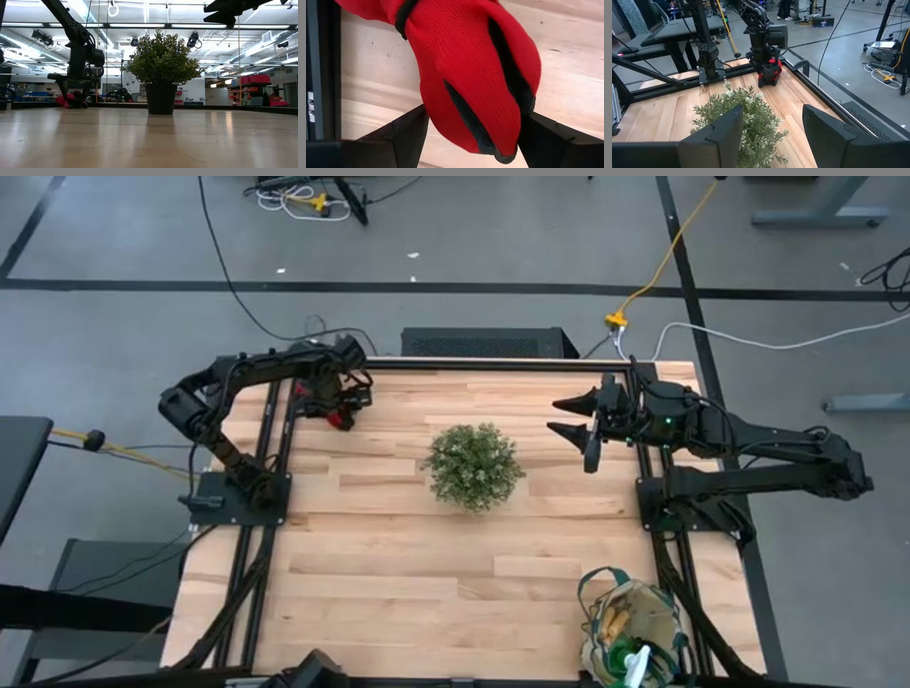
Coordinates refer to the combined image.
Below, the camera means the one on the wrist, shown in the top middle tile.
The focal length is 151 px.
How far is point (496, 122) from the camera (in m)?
0.07
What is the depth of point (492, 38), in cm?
6.8
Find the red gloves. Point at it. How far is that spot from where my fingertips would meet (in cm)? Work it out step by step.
Where the fingertips would meet: pixel (470, 111), depth ~ 11.0 cm
Red gloves: pixel (469, 70), depth ~ 6.6 cm
Ahead = object depth - fingertip depth = 6.6 - 11.0 = -4.4 cm
Right of the fingertips ~ -0.4 cm
Down from the fingertips ~ -2.6 cm
Distance = sqrt(ahead**2 + right**2 + down**2) = sqrt((-4.4)**2 + (-0.4)**2 + (-2.6)**2) = 5.1 cm
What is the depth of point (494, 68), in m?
0.07
